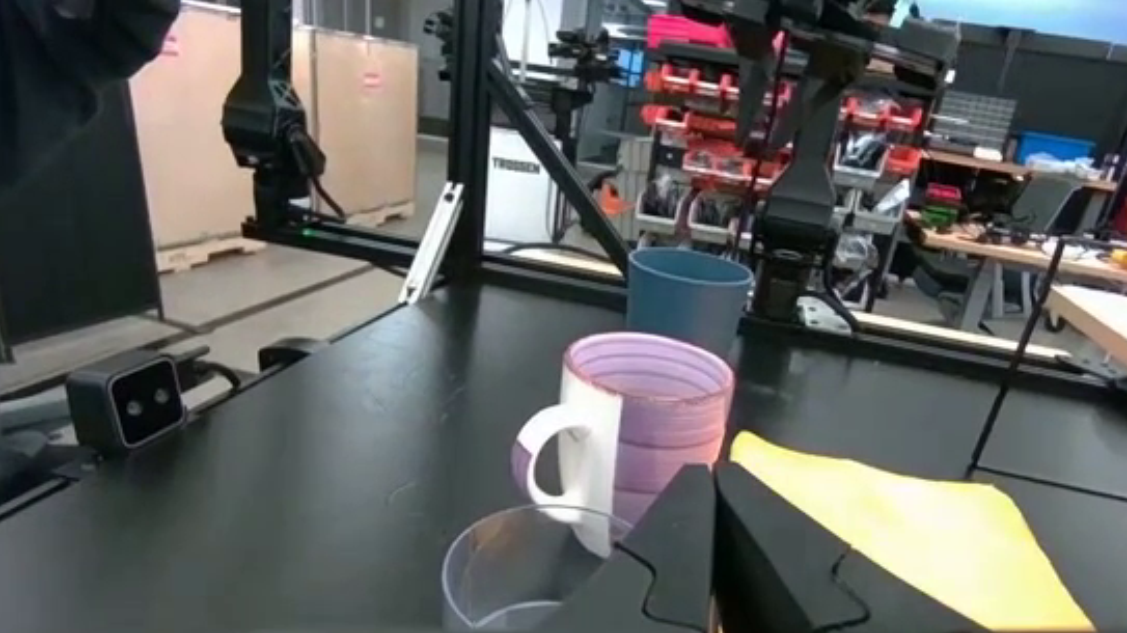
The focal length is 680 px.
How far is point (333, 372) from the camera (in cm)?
50.3
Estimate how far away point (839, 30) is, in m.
0.408
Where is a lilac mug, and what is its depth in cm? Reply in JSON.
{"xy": [636, 420], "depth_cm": 30.5}
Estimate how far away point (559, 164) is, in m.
0.715
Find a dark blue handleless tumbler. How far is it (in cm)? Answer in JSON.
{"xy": [688, 285], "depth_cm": 43.1}
